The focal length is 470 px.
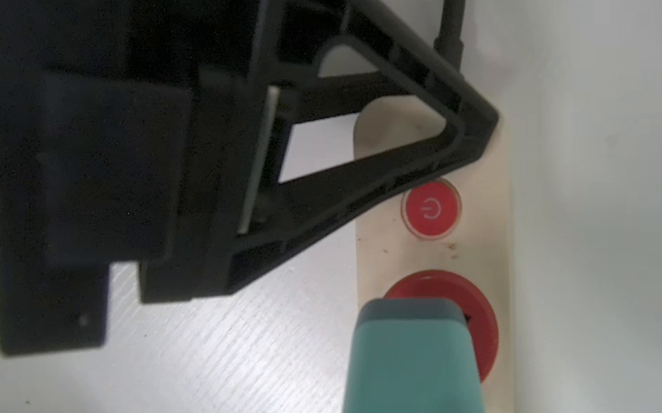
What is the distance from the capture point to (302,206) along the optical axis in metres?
0.116

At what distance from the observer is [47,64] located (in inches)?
2.91

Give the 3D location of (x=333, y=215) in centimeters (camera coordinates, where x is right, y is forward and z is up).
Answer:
(0.2, 12.0, -0.2)

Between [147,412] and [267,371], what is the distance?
50 mm

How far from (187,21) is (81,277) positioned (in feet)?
0.149

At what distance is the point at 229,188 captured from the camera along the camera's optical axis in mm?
97

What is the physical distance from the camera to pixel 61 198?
3.25 inches

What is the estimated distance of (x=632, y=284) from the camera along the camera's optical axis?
146 millimetres

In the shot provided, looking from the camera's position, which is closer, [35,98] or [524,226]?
[35,98]

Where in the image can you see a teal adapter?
[408,379]

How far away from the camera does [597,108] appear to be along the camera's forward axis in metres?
0.147

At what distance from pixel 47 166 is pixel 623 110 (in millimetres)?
157

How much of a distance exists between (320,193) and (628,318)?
115 mm

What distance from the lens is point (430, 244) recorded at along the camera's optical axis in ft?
0.462

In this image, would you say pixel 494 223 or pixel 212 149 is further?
pixel 494 223

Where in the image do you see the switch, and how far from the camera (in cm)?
(431, 211), 14.1 cm

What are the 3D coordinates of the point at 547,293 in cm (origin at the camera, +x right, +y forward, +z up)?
(7.6, 15.3, -2.8)

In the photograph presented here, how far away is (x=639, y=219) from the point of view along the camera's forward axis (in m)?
0.144
